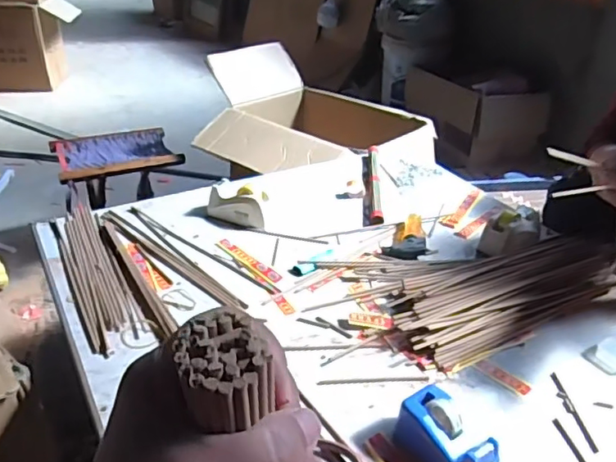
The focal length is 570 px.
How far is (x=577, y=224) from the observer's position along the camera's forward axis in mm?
971

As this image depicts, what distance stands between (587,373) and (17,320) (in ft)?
3.96

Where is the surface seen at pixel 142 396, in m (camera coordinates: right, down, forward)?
(-0.058, 0.059, 0.198)

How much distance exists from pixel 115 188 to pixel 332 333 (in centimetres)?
136.1

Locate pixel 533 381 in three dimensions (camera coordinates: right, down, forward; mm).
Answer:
(267, 178, 679)

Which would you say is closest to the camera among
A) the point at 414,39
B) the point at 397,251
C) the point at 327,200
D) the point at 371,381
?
the point at 371,381

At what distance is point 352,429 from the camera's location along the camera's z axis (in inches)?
23.92

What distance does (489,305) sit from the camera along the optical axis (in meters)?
0.74

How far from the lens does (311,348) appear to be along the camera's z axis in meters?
0.70

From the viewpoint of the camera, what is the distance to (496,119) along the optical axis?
86.74 inches

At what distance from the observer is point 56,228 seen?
35.85 inches

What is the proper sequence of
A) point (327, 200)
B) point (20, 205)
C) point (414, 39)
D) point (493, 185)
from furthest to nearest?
point (414, 39)
point (20, 205)
point (493, 185)
point (327, 200)

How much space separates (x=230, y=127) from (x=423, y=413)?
93.1cm

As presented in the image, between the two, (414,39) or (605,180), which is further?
(414,39)

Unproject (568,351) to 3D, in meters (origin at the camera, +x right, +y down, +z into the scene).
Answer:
(0.328, 0.151, 0.726)

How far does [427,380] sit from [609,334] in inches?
10.76

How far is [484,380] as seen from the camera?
2.226 feet

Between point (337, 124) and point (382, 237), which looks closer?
point (382, 237)

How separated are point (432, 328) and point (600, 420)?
0.663ft

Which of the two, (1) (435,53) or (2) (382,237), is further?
(1) (435,53)

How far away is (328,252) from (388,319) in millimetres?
183

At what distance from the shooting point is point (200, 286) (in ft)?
2.64

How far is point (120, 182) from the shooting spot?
1.86 meters
